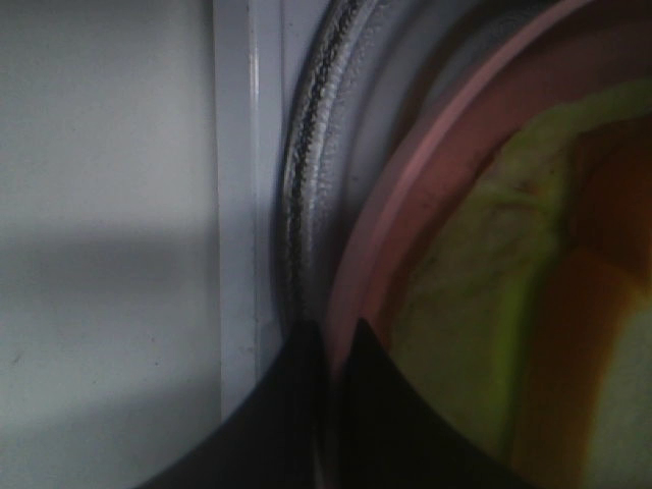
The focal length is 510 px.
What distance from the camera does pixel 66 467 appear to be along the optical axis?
159 mm

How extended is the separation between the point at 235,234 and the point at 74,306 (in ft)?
0.19

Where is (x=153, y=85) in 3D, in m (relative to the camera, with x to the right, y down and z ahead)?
(-0.054, -0.044, 0.161)

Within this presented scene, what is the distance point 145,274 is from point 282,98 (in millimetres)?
77

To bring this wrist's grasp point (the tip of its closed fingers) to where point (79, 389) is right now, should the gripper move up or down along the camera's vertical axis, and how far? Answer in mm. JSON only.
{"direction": "down", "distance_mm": 20}

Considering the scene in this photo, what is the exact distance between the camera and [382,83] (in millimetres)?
133

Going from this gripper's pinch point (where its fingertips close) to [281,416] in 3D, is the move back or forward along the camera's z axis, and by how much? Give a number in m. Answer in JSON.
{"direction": "back", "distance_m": 0.043}

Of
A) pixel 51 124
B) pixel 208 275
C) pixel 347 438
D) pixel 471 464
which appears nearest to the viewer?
pixel 471 464

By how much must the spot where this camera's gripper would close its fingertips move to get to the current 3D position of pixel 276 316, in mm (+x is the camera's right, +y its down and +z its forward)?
(-13, -8, 10)

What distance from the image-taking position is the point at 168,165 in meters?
0.17

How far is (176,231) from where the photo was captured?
16.8 centimetres

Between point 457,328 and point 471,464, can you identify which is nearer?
point 471,464

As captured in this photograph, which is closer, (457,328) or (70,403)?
(457,328)

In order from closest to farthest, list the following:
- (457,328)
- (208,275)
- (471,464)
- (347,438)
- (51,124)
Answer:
(471,464)
(347,438)
(457,328)
(51,124)
(208,275)

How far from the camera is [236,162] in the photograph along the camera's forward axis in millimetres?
135

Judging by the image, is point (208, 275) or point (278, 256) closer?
point (278, 256)

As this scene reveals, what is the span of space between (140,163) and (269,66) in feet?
0.19

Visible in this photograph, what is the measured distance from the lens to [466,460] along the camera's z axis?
65 mm

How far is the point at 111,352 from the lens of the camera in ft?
0.54

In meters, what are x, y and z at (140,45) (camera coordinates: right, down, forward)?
(-0.057, -0.055, 0.158)

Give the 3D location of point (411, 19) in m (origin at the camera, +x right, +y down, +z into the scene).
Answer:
(0.022, -0.054, 0.135)

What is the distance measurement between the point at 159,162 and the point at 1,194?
44 millimetres

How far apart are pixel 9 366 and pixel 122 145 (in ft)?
0.24

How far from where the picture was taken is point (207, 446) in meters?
0.07

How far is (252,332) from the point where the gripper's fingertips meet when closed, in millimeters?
23

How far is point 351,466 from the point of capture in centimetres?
8.9
